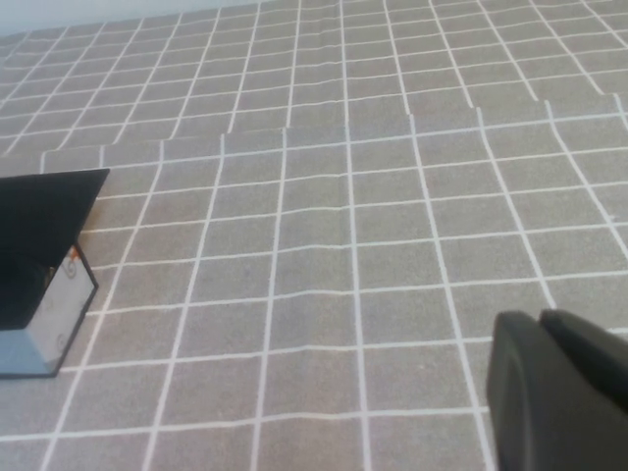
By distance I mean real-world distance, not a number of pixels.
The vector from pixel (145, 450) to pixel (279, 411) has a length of 6.3 centimetres.
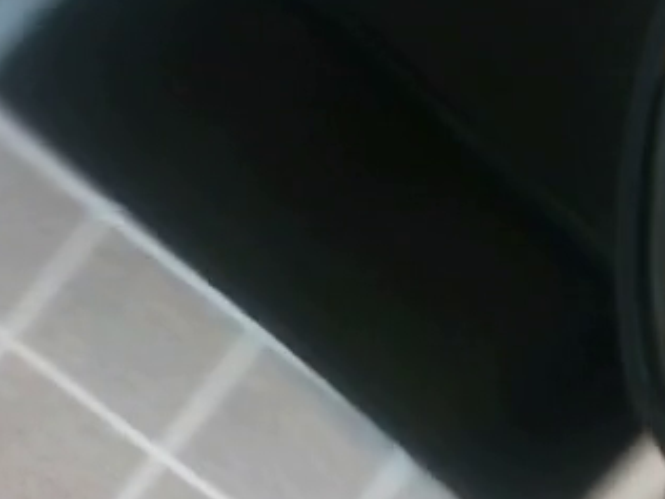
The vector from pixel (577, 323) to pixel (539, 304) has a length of 0.9 centimetres.
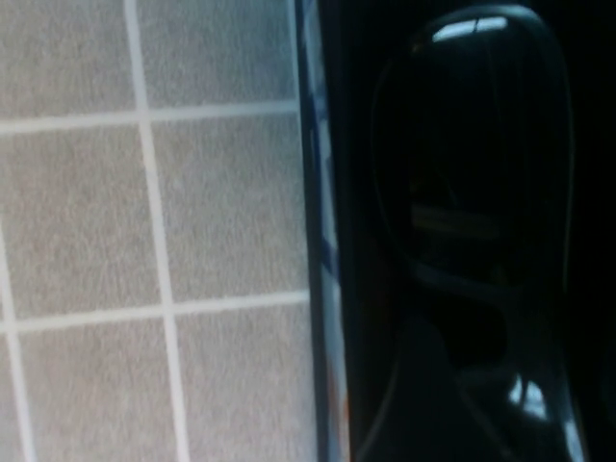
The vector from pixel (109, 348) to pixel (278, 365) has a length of 4.5 centimetres.
